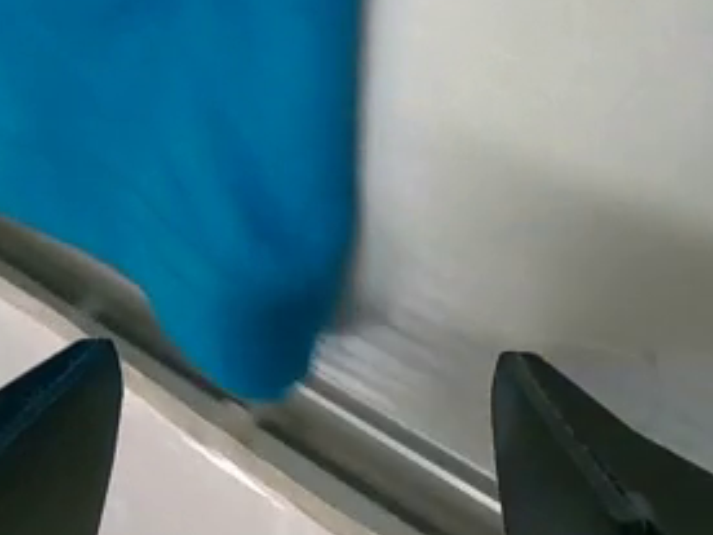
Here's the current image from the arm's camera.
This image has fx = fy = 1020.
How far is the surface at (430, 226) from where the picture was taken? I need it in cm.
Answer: 15.7 centimeters
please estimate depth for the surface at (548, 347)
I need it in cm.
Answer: 15.3 centimeters
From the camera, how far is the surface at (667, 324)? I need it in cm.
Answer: 13.7 centimeters
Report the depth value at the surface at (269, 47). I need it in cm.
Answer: 15.5 centimeters
